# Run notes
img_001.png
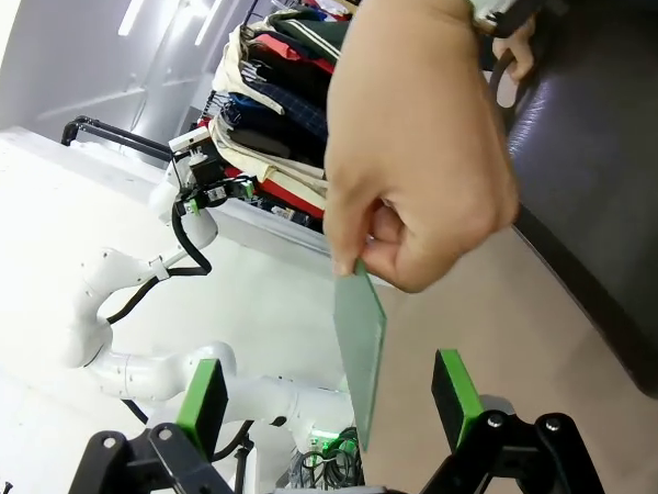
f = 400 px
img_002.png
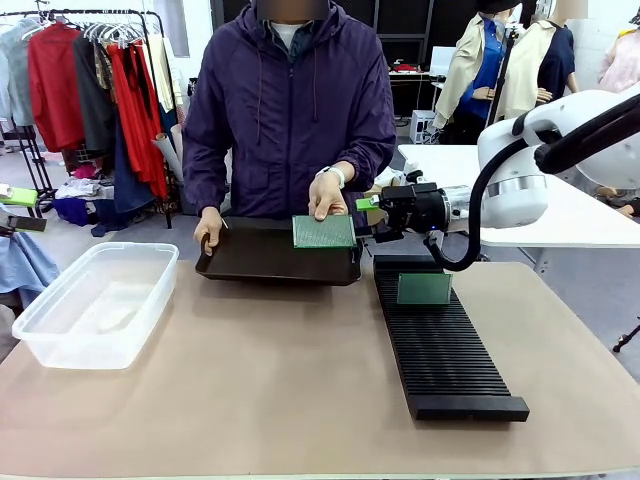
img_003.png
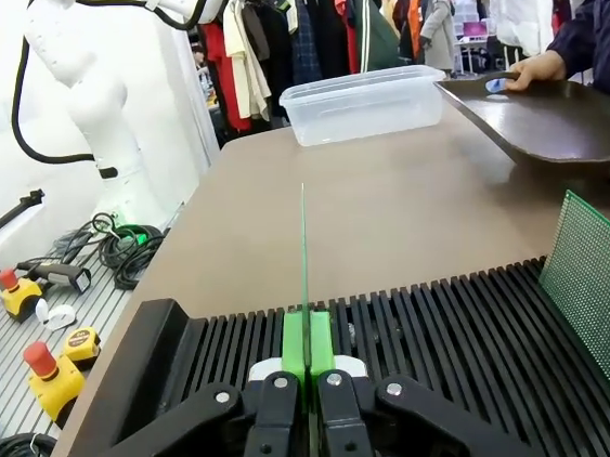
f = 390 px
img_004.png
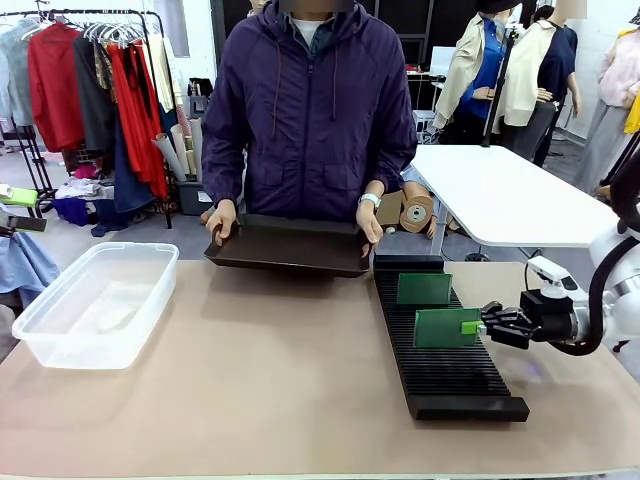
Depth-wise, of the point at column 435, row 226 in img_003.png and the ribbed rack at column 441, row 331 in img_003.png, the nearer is the ribbed rack at column 441, row 331 in img_003.png.
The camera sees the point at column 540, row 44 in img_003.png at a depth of six feet.
